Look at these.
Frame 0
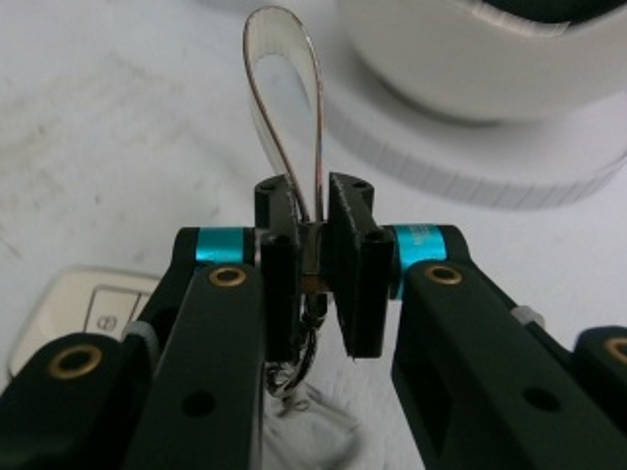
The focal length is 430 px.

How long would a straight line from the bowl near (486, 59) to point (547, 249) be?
79 mm

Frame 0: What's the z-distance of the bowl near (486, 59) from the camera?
140 mm

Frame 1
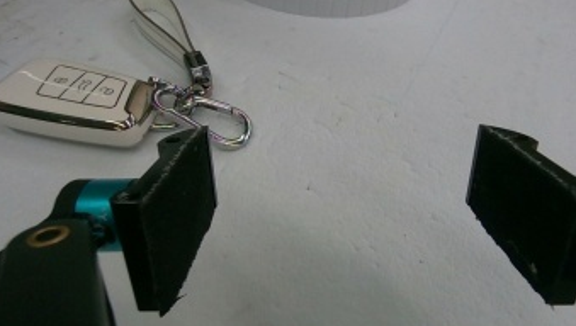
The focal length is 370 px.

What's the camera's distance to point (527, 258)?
81 mm

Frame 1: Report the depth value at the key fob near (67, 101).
157 mm

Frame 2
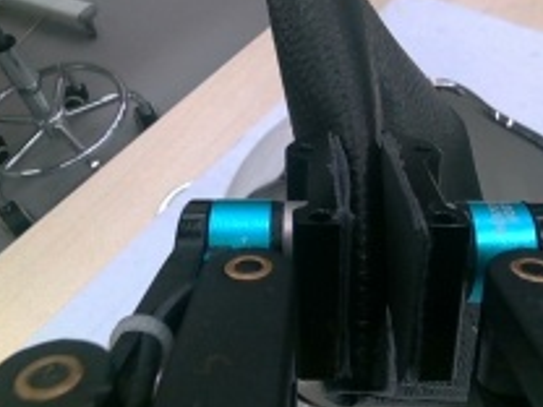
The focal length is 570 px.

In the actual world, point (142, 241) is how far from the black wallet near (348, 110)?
211 mm

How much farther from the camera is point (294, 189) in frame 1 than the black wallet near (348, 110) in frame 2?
34 mm

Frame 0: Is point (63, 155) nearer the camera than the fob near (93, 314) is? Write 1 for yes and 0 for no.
0

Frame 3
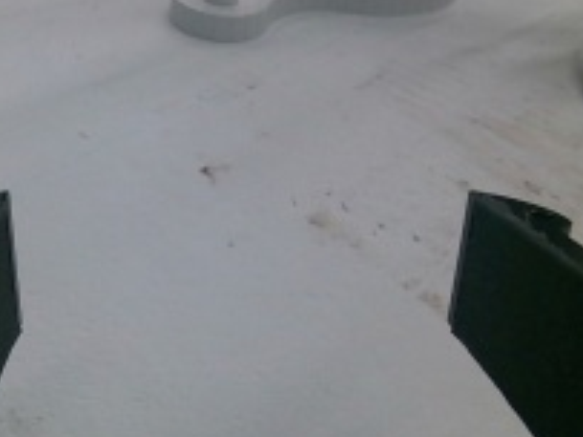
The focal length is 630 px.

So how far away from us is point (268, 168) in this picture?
275 mm

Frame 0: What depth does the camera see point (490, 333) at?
63 mm

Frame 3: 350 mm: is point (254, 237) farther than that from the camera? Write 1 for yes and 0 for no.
0

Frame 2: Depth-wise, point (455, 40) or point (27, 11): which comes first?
Point (455, 40)

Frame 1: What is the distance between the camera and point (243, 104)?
185 mm

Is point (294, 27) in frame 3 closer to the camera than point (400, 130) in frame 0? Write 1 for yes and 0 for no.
0

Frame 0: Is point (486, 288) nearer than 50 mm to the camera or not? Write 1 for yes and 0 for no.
0

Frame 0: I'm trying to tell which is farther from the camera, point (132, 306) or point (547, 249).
Point (547, 249)

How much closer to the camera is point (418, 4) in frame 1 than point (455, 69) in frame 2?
107 mm

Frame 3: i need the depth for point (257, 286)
222 mm

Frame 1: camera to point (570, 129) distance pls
182 mm

